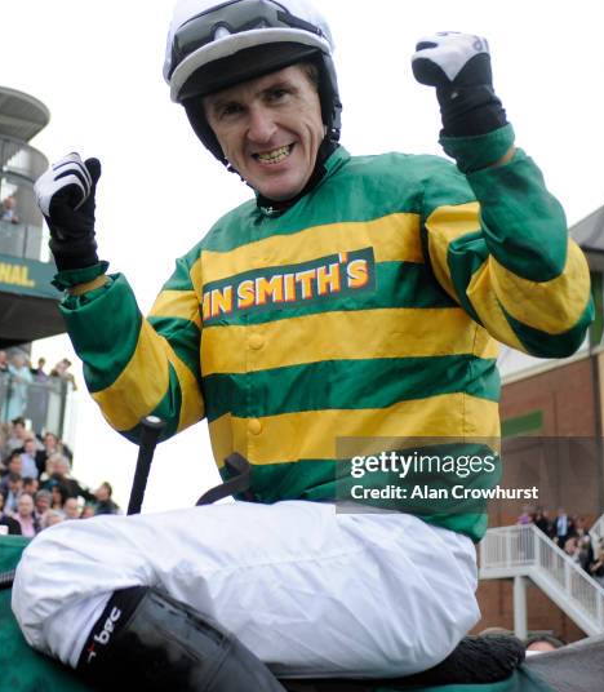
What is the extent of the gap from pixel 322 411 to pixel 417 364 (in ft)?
0.76

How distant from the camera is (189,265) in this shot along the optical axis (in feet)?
9.32

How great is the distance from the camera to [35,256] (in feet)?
71.2

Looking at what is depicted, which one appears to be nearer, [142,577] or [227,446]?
[142,577]

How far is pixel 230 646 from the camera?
1.78 meters

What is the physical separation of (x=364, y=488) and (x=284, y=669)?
1.34 ft

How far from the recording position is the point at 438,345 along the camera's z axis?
2.29m

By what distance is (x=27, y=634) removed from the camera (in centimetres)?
183

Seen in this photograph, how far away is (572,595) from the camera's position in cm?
1618

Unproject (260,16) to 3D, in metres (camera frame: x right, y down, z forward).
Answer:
(-0.10, -0.76, 2.40)

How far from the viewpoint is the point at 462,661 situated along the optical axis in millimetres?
2207

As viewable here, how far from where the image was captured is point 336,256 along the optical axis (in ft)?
7.79

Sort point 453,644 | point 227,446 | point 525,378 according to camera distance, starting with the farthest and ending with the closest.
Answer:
point 525,378
point 227,446
point 453,644

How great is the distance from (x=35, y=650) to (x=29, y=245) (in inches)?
815

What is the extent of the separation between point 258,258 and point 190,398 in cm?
41

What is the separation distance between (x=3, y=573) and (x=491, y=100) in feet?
4.23

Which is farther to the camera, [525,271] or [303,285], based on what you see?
[303,285]

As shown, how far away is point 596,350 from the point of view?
22.4 metres

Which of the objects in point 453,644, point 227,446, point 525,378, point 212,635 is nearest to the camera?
point 212,635

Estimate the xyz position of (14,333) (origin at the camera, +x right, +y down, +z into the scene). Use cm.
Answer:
(-653, -28, 2366)

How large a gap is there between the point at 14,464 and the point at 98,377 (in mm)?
9050

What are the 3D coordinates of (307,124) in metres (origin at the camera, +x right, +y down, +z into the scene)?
(0.01, -0.53, 2.50)
